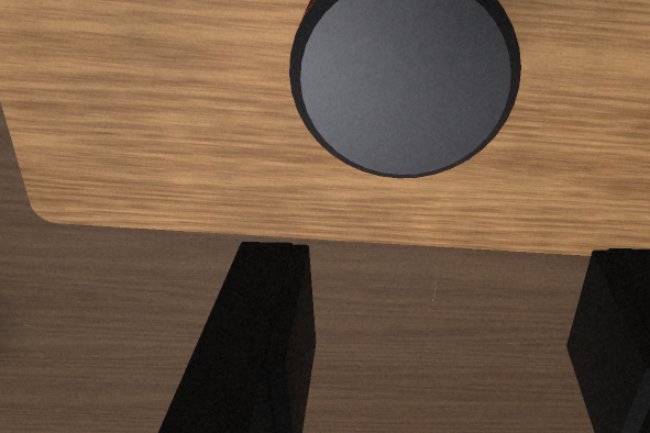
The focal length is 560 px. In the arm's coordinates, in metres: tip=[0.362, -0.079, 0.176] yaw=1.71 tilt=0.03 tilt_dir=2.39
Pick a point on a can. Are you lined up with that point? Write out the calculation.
Can: pixel (404, 53)
Going straight down, the gripper lands at: (416, 80)
Gap right in the picture ≈ -0.004 m
Gap up in the picture ≈ 0.009 m
Picture right, in the arm's axes = (cos(yaw), sin(yaw)) = (cos(1.71), sin(1.71)) = (-0.139, 0.990)
Picture up, in the arm's axes = (-sin(yaw), cos(yaw)) = (-0.990, -0.139)
Move = gap right × picture right + gap up × picture up = -0.004 × (-0.139, 0.990) + 0.009 × (-0.990, -0.139) = (-0.008, -0.005) m
Target = tip + move = (0.362, -0.079) + (-0.008, -0.005) = (0.354, -0.084) m
Distance to move = √((-0.008)² + (-0.005)²) = 0.009 m
Lined up (within 0.02 m)? 0.009 < 0.02, so yes
